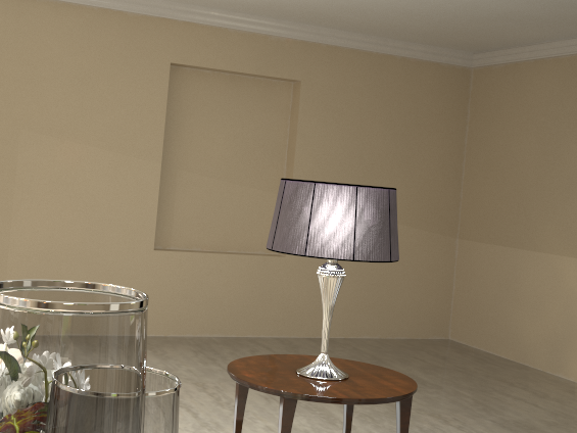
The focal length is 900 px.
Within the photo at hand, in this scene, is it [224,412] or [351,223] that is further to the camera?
[224,412]

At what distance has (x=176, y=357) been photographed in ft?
19.0

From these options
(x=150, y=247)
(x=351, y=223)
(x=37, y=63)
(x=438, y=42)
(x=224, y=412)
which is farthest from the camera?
(x=438, y=42)

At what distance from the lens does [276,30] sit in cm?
665

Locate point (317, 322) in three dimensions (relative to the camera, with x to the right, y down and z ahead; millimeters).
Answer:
(219, 808, 6997)

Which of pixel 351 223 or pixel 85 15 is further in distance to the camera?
pixel 85 15

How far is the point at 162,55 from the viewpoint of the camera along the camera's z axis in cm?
633

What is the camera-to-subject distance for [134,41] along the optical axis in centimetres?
624

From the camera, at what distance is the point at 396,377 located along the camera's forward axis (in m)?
3.31

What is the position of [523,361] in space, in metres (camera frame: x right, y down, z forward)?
(1.71, 1.05, 6.67)

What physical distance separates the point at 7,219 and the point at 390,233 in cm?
363

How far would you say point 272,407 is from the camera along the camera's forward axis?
15.6 ft

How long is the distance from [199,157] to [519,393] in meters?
2.77

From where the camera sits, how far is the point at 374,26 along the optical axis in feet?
21.5

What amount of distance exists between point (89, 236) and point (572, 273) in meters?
3.33

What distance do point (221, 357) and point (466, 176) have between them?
2.73 metres

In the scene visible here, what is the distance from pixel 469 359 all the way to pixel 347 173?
1.66 metres

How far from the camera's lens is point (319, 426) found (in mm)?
4480

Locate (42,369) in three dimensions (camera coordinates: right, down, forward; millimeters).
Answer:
(-327, 202, 1211)

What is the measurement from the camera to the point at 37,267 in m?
6.09

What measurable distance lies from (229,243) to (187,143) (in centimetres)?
82

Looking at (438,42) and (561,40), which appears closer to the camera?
(561,40)

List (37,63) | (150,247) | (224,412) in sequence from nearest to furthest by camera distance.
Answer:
(224,412)
(37,63)
(150,247)
